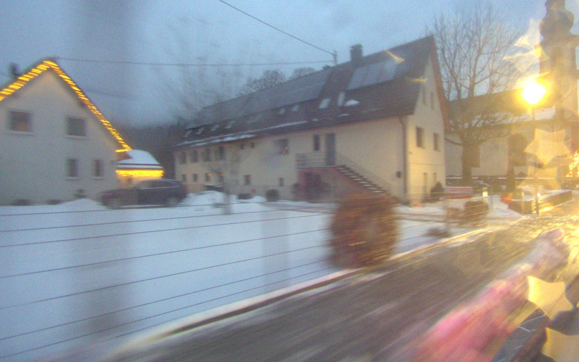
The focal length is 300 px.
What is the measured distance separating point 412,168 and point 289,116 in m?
9.83

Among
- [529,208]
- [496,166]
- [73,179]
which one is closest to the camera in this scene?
[529,208]

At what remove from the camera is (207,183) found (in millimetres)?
29054

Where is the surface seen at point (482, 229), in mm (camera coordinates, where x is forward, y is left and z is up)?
(7937, -5053, -1211)

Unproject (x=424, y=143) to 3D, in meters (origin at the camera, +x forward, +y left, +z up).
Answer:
(18.85, -8.45, 2.27)

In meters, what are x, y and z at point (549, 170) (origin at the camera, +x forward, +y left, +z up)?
(34.33, -29.49, 1.10)

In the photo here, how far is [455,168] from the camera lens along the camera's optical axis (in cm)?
4785

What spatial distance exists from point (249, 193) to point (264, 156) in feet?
14.0

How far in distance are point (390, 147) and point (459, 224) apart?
920 cm

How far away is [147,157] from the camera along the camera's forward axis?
1197 inches

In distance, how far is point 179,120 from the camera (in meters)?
9.92

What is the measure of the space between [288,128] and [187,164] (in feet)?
48.4

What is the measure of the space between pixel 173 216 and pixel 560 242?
9811 millimetres

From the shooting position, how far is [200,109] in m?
9.88

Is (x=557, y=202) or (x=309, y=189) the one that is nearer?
(x=557, y=202)

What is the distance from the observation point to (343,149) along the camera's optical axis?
19.3 meters

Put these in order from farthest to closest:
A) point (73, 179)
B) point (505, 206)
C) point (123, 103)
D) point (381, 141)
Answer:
point (73, 179)
point (381, 141)
point (505, 206)
point (123, 103)

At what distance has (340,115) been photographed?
19063 mm

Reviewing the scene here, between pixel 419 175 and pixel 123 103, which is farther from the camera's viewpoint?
pixel 419 175

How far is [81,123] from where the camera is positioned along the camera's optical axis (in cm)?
2005

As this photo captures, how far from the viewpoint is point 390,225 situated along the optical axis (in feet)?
27.0

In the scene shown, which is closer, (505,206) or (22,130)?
(505,206)

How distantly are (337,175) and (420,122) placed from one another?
228 inches
